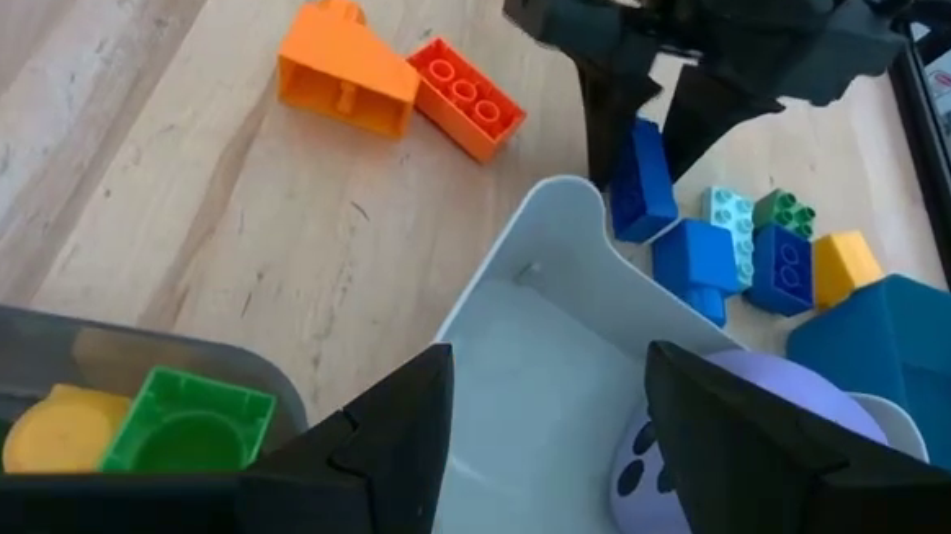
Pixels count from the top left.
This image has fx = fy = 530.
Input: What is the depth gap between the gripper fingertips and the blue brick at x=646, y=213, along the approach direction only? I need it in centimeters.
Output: 17.6 centimeters in the pointing direction.
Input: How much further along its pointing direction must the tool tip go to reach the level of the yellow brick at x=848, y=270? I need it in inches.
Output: About 7.9 inches, forward only.
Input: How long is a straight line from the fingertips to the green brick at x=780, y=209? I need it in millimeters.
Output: approx 288 millimeters
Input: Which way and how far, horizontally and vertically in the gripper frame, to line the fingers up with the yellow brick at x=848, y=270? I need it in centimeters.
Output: You'd move 20.1 centimeters right and 5.5 centimeters down.
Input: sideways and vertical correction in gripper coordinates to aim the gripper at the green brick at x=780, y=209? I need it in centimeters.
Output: Move the gripper 16.9 centimeters right and 2.5 centimeters down.
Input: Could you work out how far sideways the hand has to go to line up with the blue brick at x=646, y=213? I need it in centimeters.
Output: I'd say 6.7 centimeters right.
